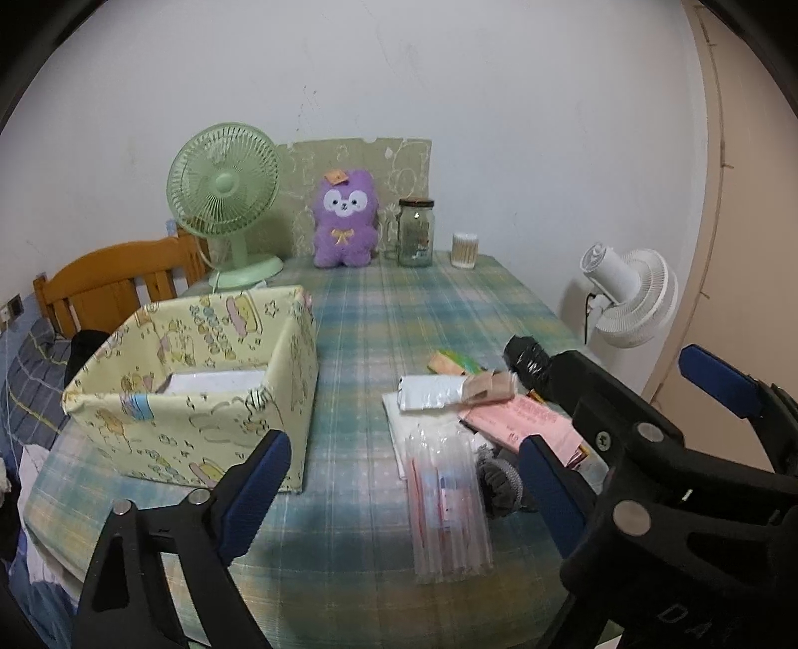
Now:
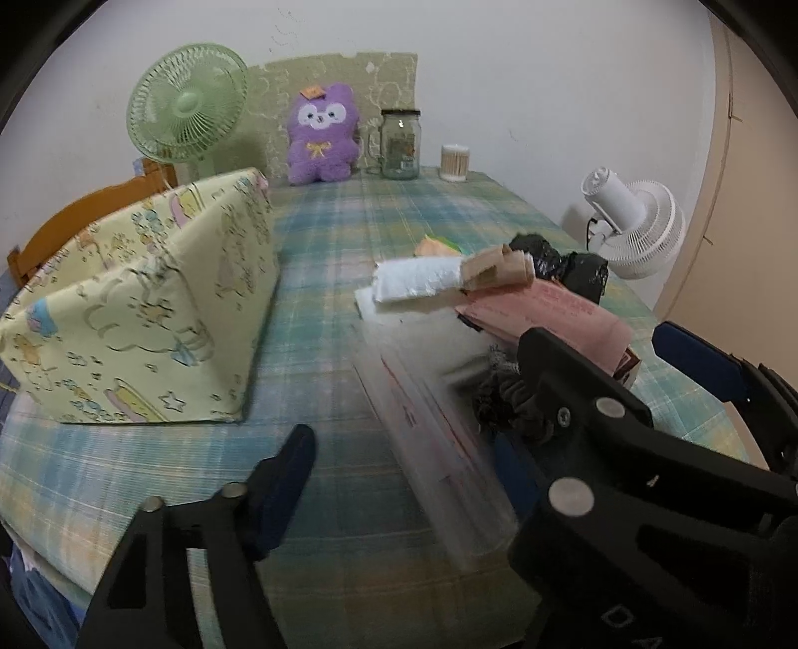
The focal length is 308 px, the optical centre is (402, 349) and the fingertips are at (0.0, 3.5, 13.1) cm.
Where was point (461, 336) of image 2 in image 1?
[462, 437]
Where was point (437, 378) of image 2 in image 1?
[443, 466]
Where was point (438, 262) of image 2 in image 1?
[447, 381]
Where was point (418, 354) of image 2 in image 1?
[430, 450]
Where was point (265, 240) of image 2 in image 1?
[311, 350]
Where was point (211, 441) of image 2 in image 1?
[277, 505]
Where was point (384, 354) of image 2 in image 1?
[407, 449]
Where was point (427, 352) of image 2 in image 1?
[438, 448]
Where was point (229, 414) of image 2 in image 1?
[294, 488]
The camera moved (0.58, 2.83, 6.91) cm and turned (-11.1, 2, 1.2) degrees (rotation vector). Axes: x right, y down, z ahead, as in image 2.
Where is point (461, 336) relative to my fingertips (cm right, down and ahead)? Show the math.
In image 1: (462, 437)
Lens distortion: too large to triangulate
Depth by eye ≈ 16.2 cm
Right of the camera = (x − centre x) × depth / focal length = (461 − 402) × 16.2 / 308 = 3.1 cm
Down from the camera = (y − centre y) × depth / focal length = (336 − 349) × 16.2 / 308 = -0.7 cm
From the fingertips = (right, down, depth) − fingertips = (3.1, -0.7, 16.2) − (0.0, 3.5, 13.1) = (3.1, -4.2, 3.1) cm
Between the fingers? no
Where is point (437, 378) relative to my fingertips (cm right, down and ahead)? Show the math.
In image 1: (443, 466)
Lens distortion: too large to triangulate
Depth by eye ≈ 15.4 cm
Right of the camera = (x − centre x) × depth / focal length = (437 − 402) × 15.4 / 308 = 1.8 cm
Down from the camera = (y − centre y) × depth / focal length = (378 − 349) × 15.4 / 308 = 1.5 cm
From the fingertips = (right, down, depth) − fingertips = (1.8, 1.5, 15.4) − (0.0, 3.5, 13.1) = (1.8, -2.0, 2.3) cm
Between the fingers? no
